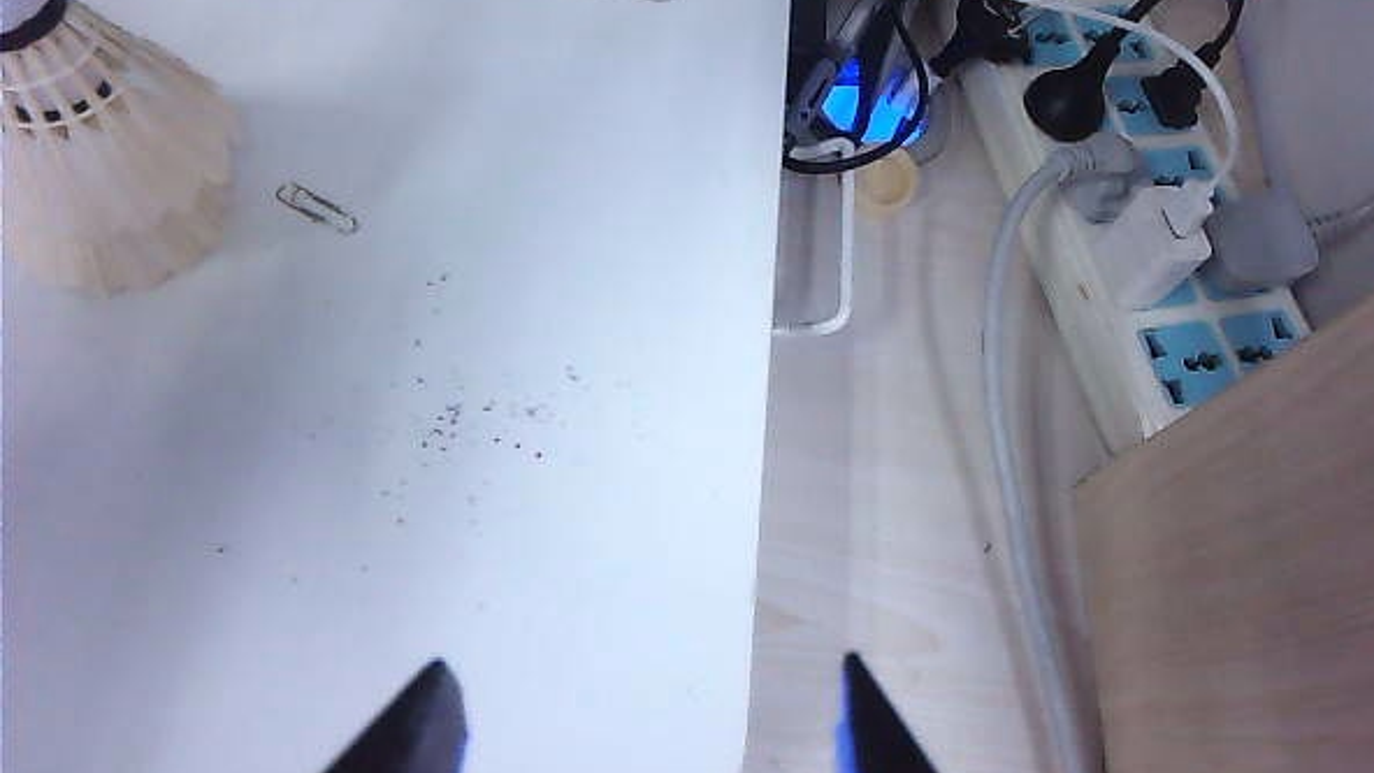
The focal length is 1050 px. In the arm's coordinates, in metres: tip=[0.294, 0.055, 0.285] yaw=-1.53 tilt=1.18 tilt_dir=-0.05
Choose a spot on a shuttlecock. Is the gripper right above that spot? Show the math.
Shuttlecock: pixel (117, 128)
Spot straight below the gripper: below the picture
Gap right in the picture ≈ -0.134 m
Gap up in the picture ≈ 0.158 m
Picture right, in the arm's axes = (cos(yaw), sin(yaw)) = (cos(-1.53), sin(-1.53)) = (0.041, -0.999)
Picture up, in the arm's axes = (-sin(yaw), cos(yaw)) = (0.999, 0.041)
Move = gap right · picture right + gap up · picture up = -0.134 · (0.041, -0.999) + 0.158 · (0.999, 0.041) = (0.152, 0.140) m
Goal = tip + move = (0.294, 0.055) + (0.152, 0.140) = (0.446, 0.195) m
Length of the move = √(0.152² + 0.140²) = 0.207 m
Lined up (within 0.02 m)? 0.207 ≥ 0.02, so no
